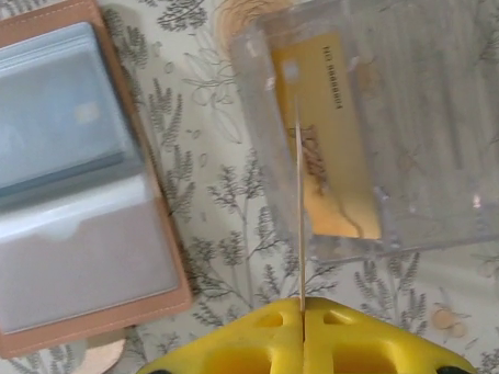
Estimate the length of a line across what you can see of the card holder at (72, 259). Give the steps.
Actual size ≈ 15.8 cm
Edges: (0, 22), (97, 334)
Size in the image = √((97 - 0)² + (334 - 22)²) = 327 px
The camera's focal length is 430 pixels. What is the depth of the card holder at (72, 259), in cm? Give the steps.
Distance = focal length · actual size / size in the image = 430 · 15.8 / 327 = 20.8 cm
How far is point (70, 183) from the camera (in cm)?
20.4
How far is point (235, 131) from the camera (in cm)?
21.3
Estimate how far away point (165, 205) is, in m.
0.22
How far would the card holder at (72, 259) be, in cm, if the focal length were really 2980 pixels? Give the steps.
Distance = focal length · actual size / size in the image = 2980 · 15.8 / 327 = 144.0 cm
